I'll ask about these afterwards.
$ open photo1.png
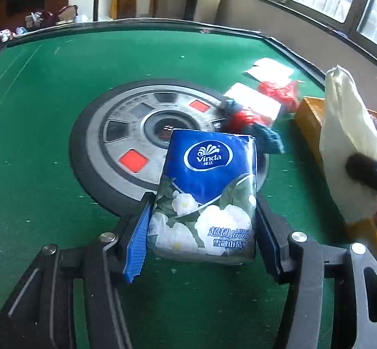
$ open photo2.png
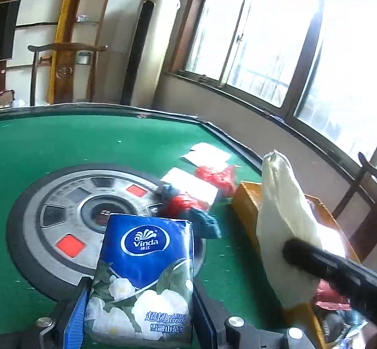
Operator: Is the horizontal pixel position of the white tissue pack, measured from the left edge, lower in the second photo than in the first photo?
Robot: yes
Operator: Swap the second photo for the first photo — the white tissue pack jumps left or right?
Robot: right
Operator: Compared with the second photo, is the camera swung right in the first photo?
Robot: no
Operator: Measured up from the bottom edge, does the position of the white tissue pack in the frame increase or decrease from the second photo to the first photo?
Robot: increase
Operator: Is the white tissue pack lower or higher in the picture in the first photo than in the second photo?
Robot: higher
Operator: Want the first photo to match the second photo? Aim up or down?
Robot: up
